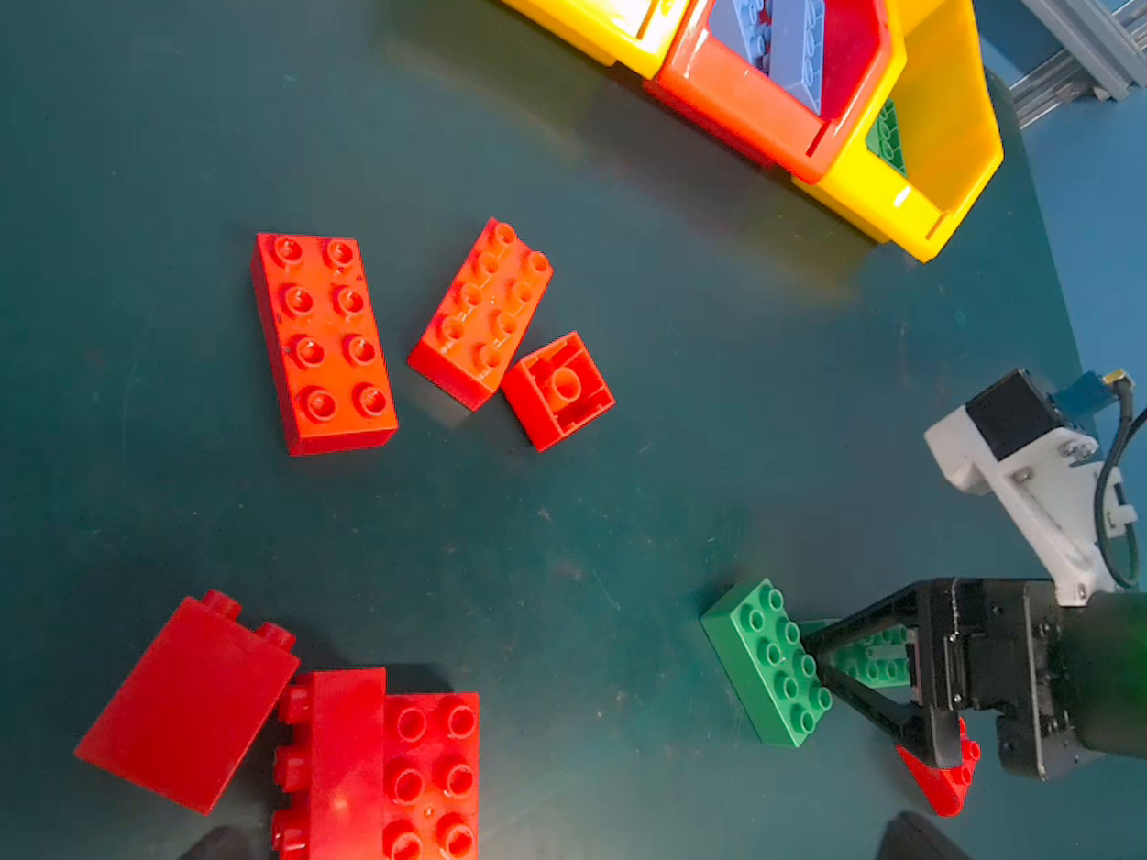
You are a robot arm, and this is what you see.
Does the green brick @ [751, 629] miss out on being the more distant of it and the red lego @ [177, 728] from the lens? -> no
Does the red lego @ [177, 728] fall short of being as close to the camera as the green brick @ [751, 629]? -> no
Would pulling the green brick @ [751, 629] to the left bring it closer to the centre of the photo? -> yes
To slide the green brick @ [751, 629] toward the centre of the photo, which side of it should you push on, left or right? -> right
